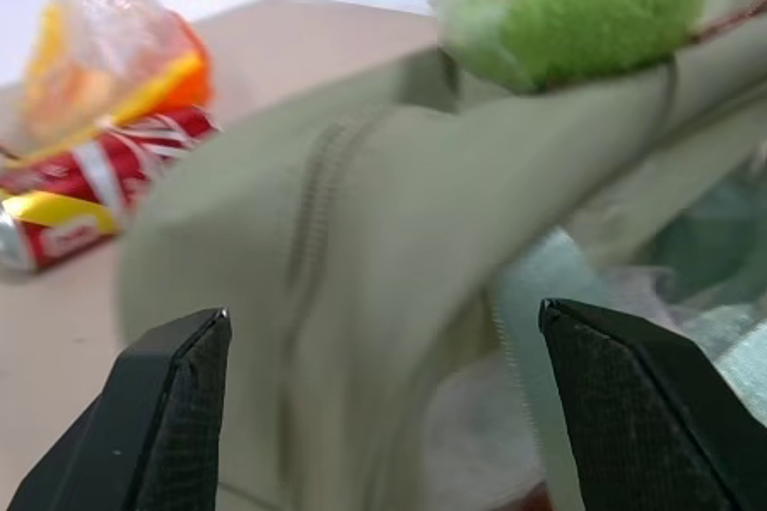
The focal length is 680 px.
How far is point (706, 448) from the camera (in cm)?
6.4
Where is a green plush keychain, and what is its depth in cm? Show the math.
Pixel: (538, 16)
Edge pixels: (436, 10), (699, 17)
Apparent size = √((699 - 436)² + (17 - 10)²) = 263 px
True size ≈ 5.4 cm
Depth = focal length × true size / apparent size = 680 × 5.4 / 263 = 14.0 cm
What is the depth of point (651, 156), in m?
0.147
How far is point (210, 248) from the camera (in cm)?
13.8
